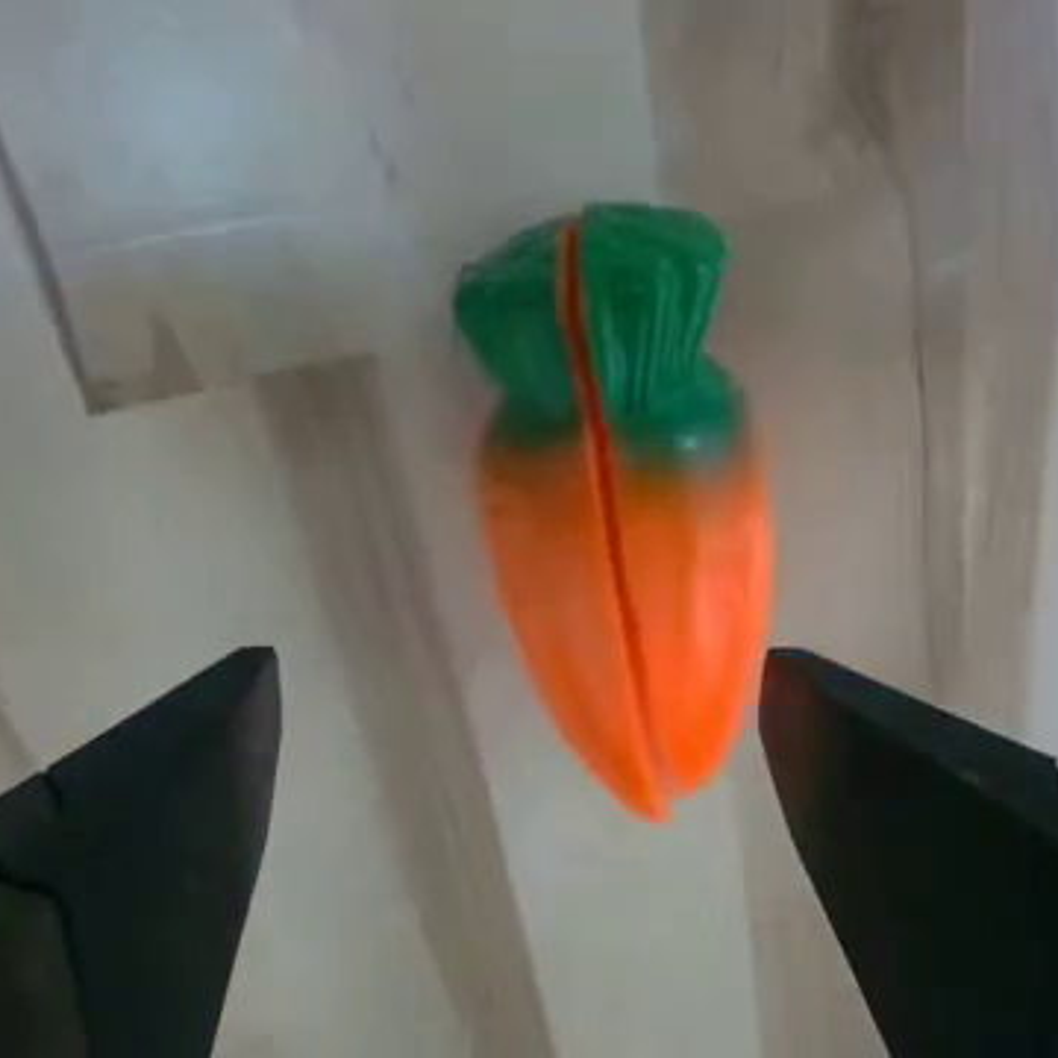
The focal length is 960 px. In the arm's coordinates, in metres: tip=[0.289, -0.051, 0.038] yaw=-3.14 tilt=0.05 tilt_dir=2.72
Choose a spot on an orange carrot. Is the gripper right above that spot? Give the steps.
Orange carrot: at (624, 545)
Spot straight below the gripper: (529, 607)
Gap right in the picture ≈ 0.011 m
Gap up in the picture ≈ 0.010 m
Picture right, in the arm's axes = (cos(yaw), sin(yaw)) = (cos(-3.14), sin(-3.14)) = (-1.000, -0.002)
Picture up, in the arm's axes = (-sin(yaw), cos(yaw)) = (0.002, -1.000)
Move = gap right · picture right + gap up · picture up = 0.011 · (-1.000, -0.002) + 0.010 · (0.002, -1.000) = (-0.011, -0.010) m
New position = tip + move = (0.289, -0.051) + (-0.011, -0.010) = (0.278, -0.061) m
Length of the move = √((-0.011)² + (-0.010)²) = 0.015 m
Lined up (within 0.02 m)? 0.015 < 0.02, so yes
